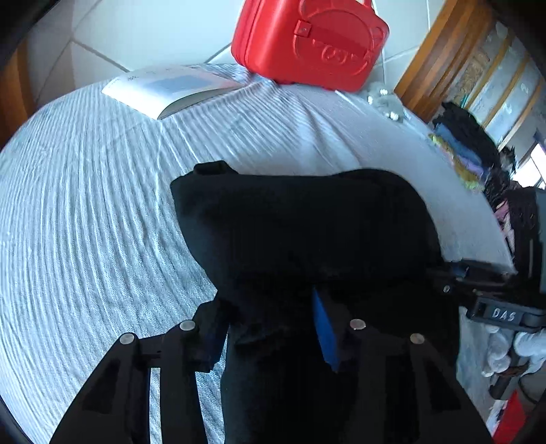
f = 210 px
How far is it from the surface at column 331, row 157 over to the surface at column 430, row 165?
A) 48.9 cm
B) 32.0 cm
C) 74.8 cm
D) 114.3 cm
B
For the log: distance between the surface at column 362, row 332 and the surface at column 106, row 151?
A) 42.4 cm
B) 25.1 cm
B
i need the depth for the surface at column 227, row 246
A) 10.9 cm
B) 2.6 cm
C) 4.2 cm
D) 6.8 cm
A
Camera-to-surface at column 362, row 332 range?
A) 10.7 cm
B) 4.7 cm
C) 7.1 cm
D) 16.3 cm
C
How far back from the lens is the surface at column 342, row 281?
A) 43.9 cm
B) 23.1 cm
C) 12.2 cm
D) 83.1 cm
C
From where the camera is, is the surface at column 430, row 165 the more distant one compared to the surface at column 419, row 80?
A) Yes
B) No
B
Give me the range from the camera to the surface at column 331, row 157.
A) 23.1 cm
B) 33.5 cm
A
